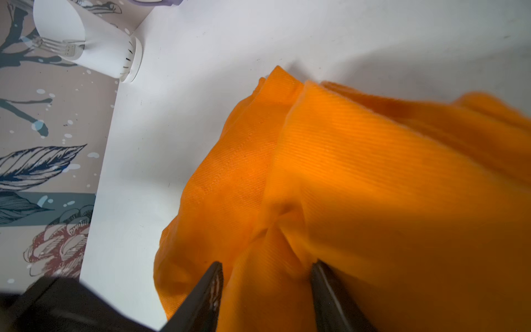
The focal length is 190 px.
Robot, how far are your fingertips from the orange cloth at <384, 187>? 66 millimetres
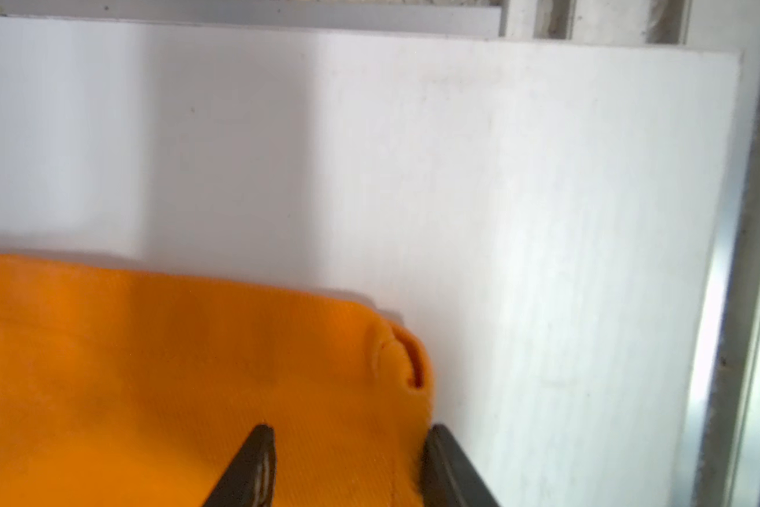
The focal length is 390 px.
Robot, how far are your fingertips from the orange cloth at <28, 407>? 104 millimetres
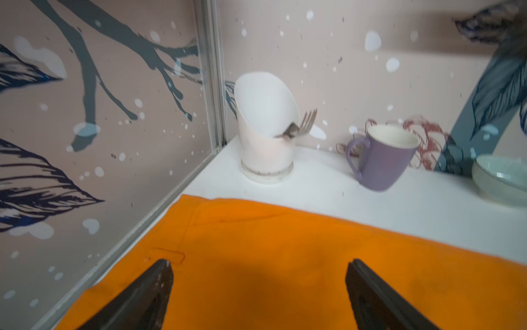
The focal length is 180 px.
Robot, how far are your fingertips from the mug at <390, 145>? 304 millimetres
